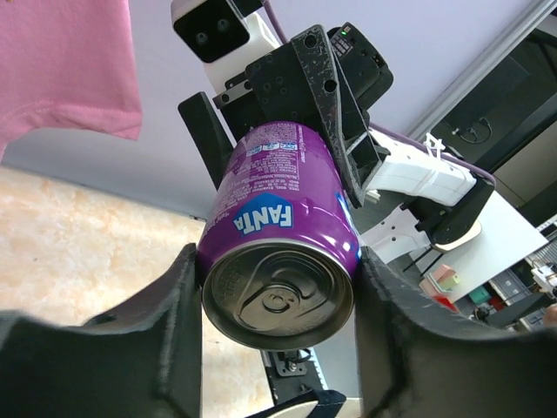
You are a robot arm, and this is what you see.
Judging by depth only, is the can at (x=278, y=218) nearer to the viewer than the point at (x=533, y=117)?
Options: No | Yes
Yes
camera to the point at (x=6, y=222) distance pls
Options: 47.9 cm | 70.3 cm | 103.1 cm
47.9 cm
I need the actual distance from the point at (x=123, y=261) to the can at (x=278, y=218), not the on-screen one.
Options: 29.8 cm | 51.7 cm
51.7 cm
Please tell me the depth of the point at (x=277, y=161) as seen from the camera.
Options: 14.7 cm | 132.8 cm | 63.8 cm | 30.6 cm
14.7 cm
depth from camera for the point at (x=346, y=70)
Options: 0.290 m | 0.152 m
0.290 m
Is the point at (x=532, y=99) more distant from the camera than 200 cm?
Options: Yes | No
Yes
